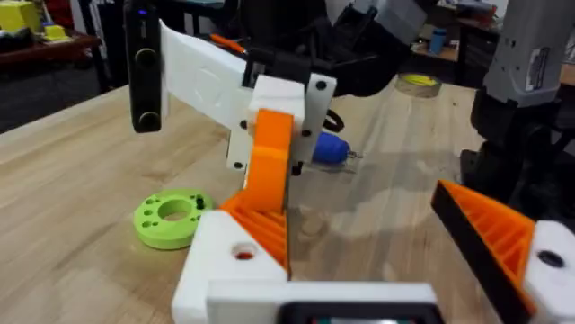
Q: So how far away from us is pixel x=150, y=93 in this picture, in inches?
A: ~10.3 in
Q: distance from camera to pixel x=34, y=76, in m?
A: ~3.056 m
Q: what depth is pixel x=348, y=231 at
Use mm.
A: ~396 mm
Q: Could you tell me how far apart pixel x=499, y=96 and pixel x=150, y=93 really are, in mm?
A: ~383 mm
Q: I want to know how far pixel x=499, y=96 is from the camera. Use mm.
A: ~387 mm
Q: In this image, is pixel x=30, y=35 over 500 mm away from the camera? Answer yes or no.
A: yes
